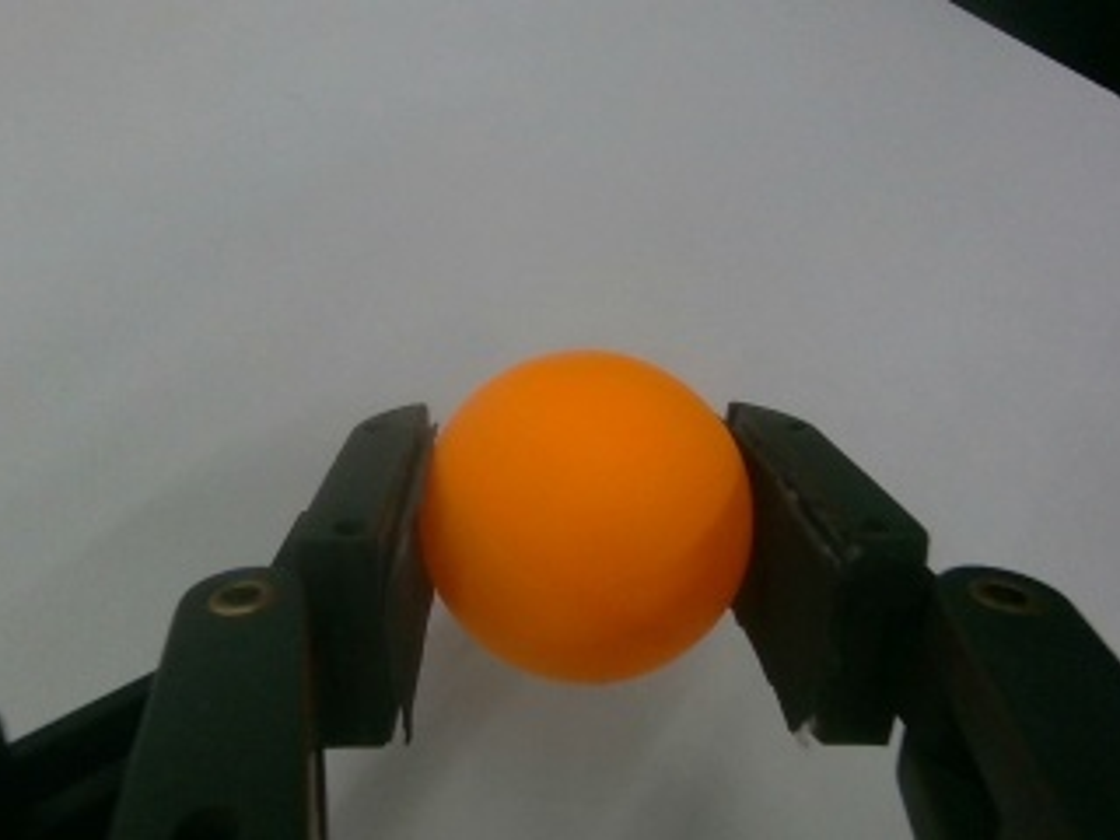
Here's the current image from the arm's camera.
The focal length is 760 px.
What would you say the width of the orange ball is (centimeters)? Reply in plain English.
Best guess: 3.4 cm.
